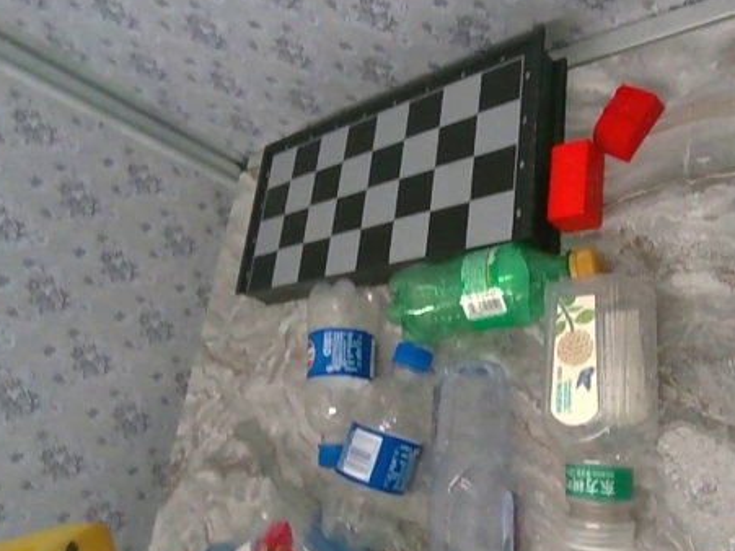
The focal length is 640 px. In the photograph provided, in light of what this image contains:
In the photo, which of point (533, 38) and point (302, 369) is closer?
point (533, 38)

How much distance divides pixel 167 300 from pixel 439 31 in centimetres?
47.8

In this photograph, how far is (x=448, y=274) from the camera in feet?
1.520

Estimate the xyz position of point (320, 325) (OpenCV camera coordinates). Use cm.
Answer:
(-3.9, 4.3, 54.7)

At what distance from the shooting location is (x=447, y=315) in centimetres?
46.2

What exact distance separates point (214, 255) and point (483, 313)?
0.532 m

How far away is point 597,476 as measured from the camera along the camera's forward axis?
35.3 cm

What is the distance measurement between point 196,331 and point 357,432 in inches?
17.33

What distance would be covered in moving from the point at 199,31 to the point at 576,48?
14.37 inches

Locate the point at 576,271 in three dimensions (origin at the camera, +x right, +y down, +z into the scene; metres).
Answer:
(0.140, -0.003, 0.418)

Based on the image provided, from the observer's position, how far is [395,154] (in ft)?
1.906

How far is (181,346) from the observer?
83.9 cm

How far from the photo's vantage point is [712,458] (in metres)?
0.350

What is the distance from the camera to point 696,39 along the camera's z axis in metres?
0.451

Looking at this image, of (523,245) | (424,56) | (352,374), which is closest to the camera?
(523,245)

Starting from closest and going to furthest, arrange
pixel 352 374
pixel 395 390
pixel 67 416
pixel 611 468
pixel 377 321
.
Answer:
pixel 611 468, pixel 395 390, pixel 352 374, pixel 377 321, pixel 67 416

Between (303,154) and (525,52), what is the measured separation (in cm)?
26.7

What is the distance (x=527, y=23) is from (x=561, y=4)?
3.7 cm

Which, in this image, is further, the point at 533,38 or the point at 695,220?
the point at 533,38

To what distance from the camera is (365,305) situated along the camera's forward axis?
555mm

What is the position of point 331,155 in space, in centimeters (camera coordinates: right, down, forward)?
(-3.4, -11.9, 65.1)

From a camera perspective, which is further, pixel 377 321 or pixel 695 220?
pixel 377 321

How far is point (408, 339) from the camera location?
498 millimetres
